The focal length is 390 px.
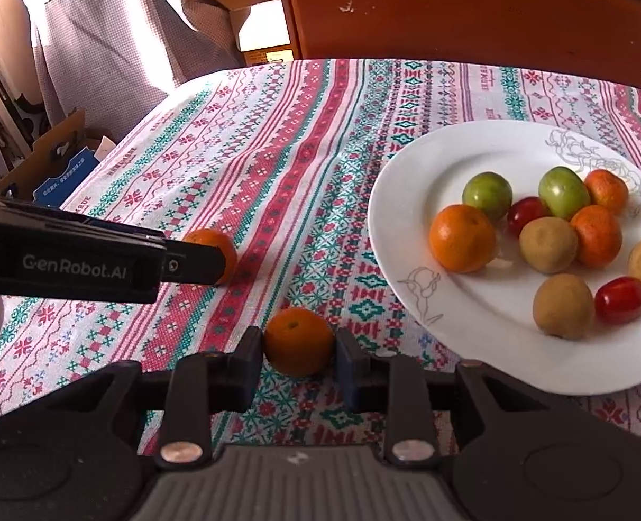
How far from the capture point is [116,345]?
0.620 ft

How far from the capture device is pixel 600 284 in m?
0.165

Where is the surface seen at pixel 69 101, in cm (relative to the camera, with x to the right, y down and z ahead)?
(-42.0, -26.5, 52.5)

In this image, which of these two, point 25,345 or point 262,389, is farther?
point 25,345

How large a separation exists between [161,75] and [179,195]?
36.4 centimetres

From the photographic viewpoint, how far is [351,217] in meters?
0.229

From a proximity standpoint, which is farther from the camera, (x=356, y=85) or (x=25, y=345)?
(x=356, y=85)

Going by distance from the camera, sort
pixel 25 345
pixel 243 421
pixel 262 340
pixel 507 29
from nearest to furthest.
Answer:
pixel 262 340, pixel 243 421, pixel 25 345, pixel 507 29

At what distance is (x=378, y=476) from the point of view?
5.3 cm

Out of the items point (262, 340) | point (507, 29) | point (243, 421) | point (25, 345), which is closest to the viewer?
point (262, 340)

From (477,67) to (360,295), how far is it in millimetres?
274

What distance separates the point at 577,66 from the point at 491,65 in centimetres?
9.4

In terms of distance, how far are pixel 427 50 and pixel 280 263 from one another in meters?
0.281

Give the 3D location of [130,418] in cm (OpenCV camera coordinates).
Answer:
(-4.0, 3.4, 7.2)

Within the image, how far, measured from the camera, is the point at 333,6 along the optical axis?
1.118ft

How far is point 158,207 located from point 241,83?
0.195m

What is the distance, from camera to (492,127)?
253 mm

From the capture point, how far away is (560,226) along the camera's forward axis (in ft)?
0.535

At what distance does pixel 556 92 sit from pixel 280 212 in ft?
0.938

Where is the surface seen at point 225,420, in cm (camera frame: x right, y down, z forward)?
(-4.0, 6.9, 15.6)

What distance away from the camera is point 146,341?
0.190 metres

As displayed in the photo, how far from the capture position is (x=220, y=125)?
344 millimetres

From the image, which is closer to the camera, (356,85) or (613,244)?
(613,244)
